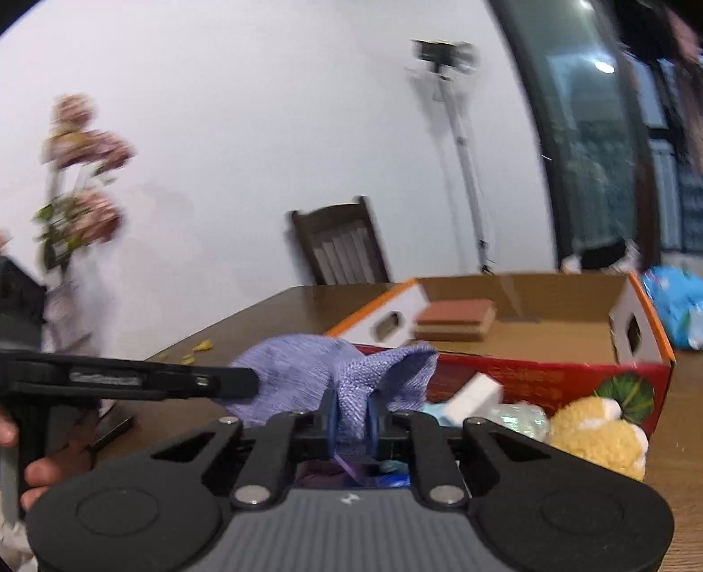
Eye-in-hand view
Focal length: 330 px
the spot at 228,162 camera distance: 0.891 m
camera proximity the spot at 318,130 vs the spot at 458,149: the spot at 318,130
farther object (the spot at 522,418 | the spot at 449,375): the spot at 449,375
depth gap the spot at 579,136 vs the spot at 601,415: 1.245 m
